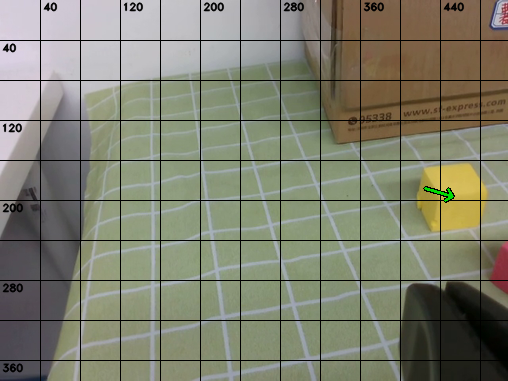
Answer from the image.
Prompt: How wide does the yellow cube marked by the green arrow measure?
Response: Roughly 0.052 m.

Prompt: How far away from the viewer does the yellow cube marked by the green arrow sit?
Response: Roughly 0.338 m.

